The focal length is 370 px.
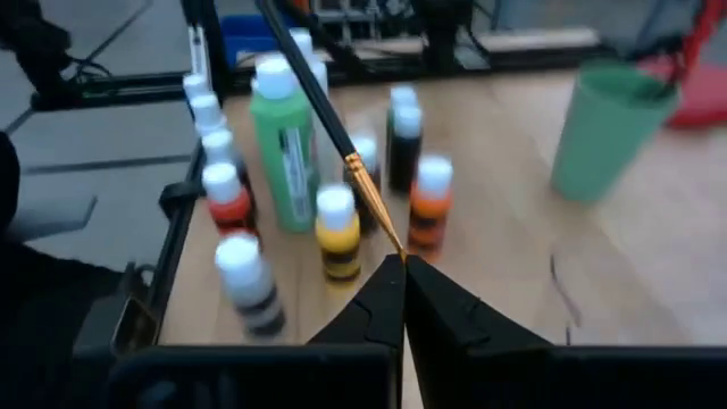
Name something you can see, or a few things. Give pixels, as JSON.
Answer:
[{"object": "dark handle", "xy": [308, 80]}]

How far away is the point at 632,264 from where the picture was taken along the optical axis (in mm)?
342

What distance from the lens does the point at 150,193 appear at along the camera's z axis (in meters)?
1.71

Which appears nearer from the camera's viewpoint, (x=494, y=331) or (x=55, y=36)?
(x=494, y=331)

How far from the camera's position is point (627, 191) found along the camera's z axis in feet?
1.36

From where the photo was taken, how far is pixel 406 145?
1.187 ft

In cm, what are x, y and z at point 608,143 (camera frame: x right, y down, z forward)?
(23.2, -6.0, 35.0)

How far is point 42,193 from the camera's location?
1.70 metres

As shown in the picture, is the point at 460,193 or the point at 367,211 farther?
the point at 460,193

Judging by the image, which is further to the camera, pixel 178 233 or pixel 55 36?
pixel 55 36

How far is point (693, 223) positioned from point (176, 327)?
1.662 feet

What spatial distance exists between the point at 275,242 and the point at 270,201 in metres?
0.06

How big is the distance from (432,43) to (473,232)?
35.8cm

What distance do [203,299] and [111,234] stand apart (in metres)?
1.51

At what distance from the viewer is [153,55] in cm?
259.7

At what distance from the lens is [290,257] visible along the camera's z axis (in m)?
0.35

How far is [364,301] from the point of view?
2.89 inches

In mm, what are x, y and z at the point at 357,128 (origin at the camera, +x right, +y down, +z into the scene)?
(-11, -109, 516)
